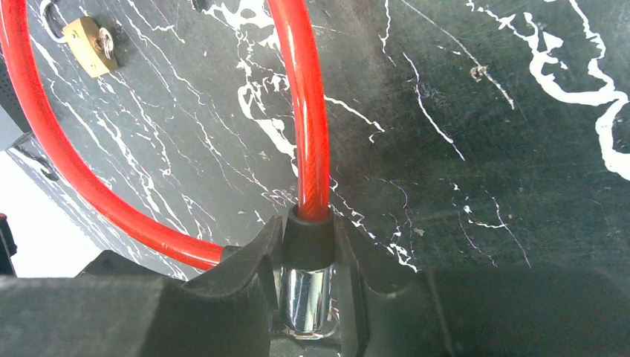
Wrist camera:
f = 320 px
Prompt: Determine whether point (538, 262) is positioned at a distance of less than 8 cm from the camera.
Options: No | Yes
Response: No

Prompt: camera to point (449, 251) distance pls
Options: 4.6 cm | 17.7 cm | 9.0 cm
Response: 17.7 cm

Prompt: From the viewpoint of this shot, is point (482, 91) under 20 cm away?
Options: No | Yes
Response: Yes

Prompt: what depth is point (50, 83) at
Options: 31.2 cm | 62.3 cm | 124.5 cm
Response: 31.2 cm

